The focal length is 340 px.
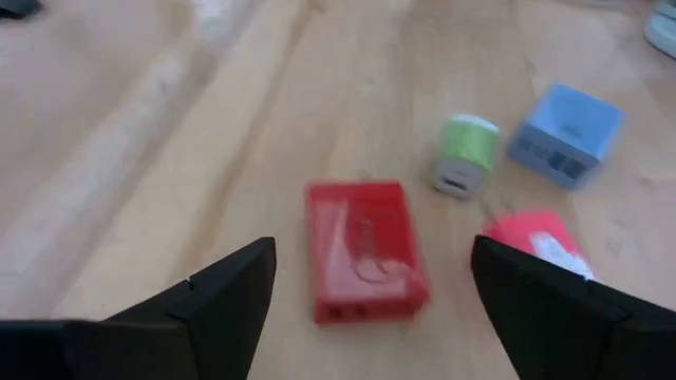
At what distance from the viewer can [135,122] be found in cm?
20.0

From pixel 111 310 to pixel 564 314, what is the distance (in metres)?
0.155

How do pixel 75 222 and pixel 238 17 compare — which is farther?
pixel 238 17

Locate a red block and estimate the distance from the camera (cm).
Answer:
[363,263], 12.9 cm

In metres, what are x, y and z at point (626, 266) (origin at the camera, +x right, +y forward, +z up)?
(0.140, 0.165, -0.037)

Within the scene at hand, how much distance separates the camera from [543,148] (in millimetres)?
189

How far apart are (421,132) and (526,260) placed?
0.139 m

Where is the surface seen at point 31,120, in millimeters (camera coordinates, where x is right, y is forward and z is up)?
(-178, 195, 40)

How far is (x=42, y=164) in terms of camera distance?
0.580ft

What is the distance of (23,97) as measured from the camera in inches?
8.12

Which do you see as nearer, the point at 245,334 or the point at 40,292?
the point at 245,334

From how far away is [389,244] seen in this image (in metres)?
0.135

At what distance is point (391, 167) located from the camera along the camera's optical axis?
19.4 centimetres

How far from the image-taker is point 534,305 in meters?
0.075

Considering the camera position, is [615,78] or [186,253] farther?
[615,78]

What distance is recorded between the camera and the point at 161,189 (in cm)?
17.3

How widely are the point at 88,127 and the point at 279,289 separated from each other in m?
0.152

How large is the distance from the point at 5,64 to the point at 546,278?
32.2 cm
